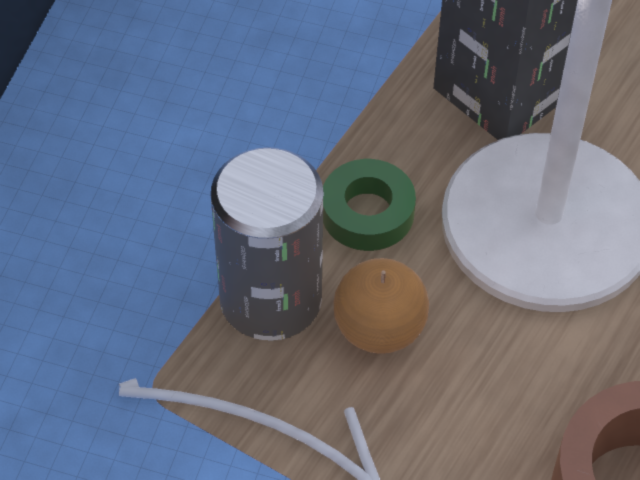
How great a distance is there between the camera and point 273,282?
3.055ft

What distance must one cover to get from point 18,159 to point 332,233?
22.6 centimetres

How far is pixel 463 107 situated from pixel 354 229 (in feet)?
0.458

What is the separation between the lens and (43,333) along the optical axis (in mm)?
994

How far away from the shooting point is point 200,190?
1.060 metres

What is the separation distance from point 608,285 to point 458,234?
0.102 metres

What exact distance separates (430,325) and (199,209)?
0.178m

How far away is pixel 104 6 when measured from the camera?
1158mm

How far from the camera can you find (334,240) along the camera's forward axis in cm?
103.6

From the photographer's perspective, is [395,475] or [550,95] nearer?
[395,475]

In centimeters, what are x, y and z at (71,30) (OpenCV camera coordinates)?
(-18.3, -15.4, 114.4)

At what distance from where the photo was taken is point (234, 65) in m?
1.125

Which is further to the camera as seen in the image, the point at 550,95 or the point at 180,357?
the point at 550,95

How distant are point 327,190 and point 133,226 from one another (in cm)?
13.2

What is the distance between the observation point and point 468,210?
103.3cm

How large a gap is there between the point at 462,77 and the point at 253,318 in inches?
9.38

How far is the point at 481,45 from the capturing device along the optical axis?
1032mm

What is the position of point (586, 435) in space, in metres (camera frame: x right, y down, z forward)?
(0.154, 0.113, 0.899)

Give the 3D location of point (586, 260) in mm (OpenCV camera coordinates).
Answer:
(173, 13, 1011)

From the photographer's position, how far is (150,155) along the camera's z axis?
3.534 feet

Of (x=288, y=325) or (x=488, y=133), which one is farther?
(x=488, y=133)
